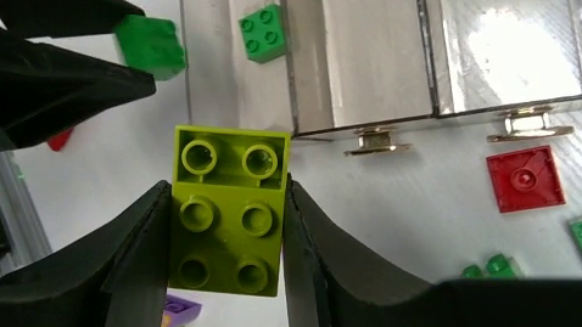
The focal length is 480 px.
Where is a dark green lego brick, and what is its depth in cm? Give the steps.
Location: (263, 34)
Endpoints: (258, 11), (269, 60)
Size in the image = √((269 − 258)² + (60 − 11)²) = 50 px
Actual size ≈ 3.6 cm
Distance = focal length × actual size ÷ size in the image = 480 × 3.6 ÷ 50 = 34.6 cm
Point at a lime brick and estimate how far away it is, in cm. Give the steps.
Location: (230, 174)
Endpoints: (221, 292), (233, 130)
Size in the image = √((233 − 221)² + (292 − 130)²) = 162 px
Actual size ≈ 4.6 cm
Distance = focal length × actual size ÷ size in the image = 480 × 4.6 ÷ 162 = 13.6 cm
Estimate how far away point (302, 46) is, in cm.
30.4
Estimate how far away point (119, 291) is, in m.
0.082
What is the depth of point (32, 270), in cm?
8.0
